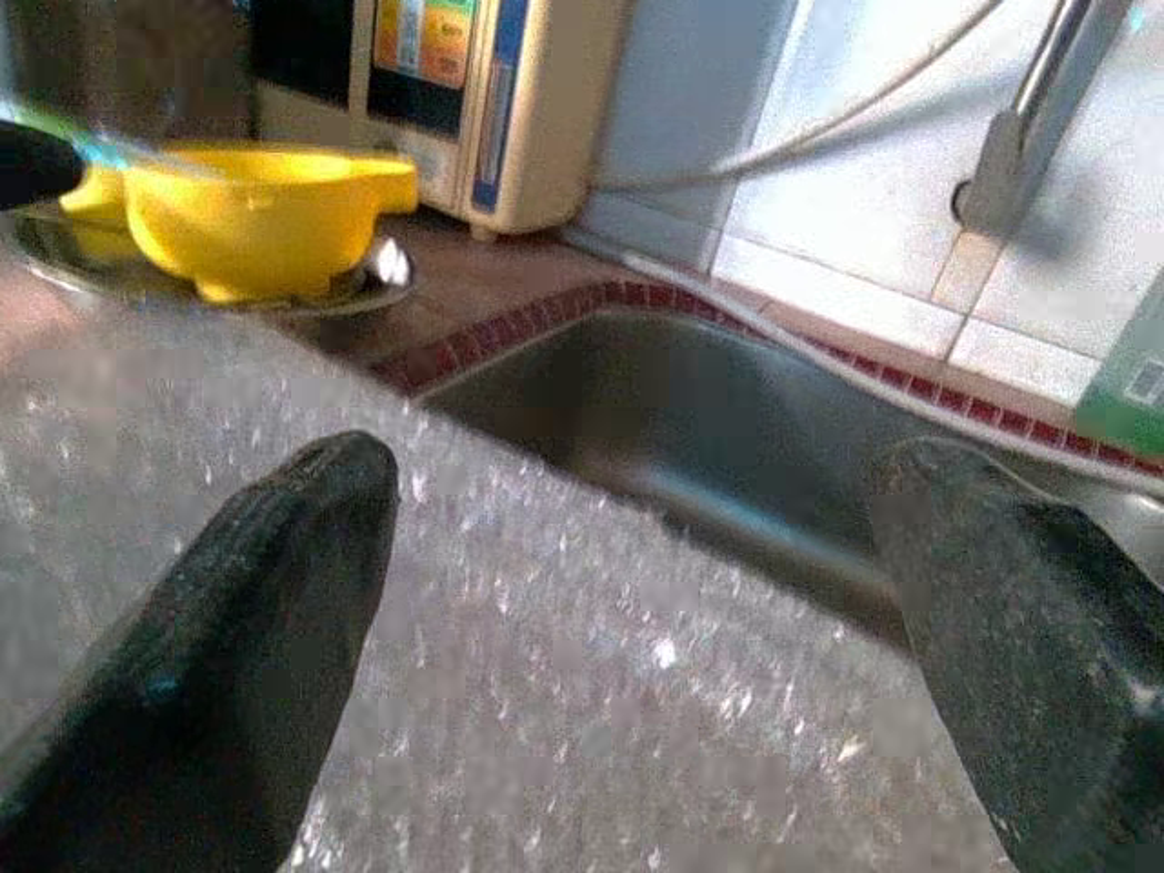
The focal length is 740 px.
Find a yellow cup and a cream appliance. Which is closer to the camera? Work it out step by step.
Yellow cup: at (260, 228), depth ≈ 28.6 cm
Cream appliance: at (486, 90), depth ≈ 43.9 cm
Compare the depths: 28.6 < 43.9
Closer to the camera: yellow cup
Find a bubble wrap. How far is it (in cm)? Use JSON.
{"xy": [588, 695], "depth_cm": 14.6}
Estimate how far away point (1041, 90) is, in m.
0.436
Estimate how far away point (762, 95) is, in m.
0.525
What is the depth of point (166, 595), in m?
0.061
